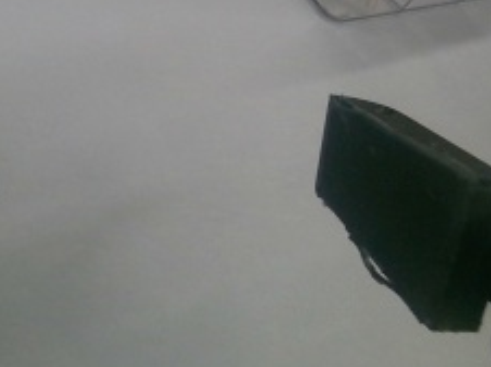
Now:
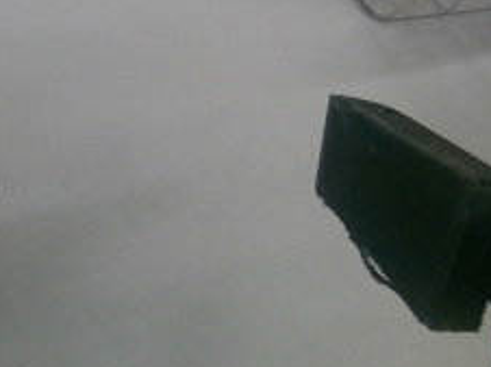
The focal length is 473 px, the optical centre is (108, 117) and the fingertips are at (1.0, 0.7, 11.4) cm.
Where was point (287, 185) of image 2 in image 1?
[272, 190]
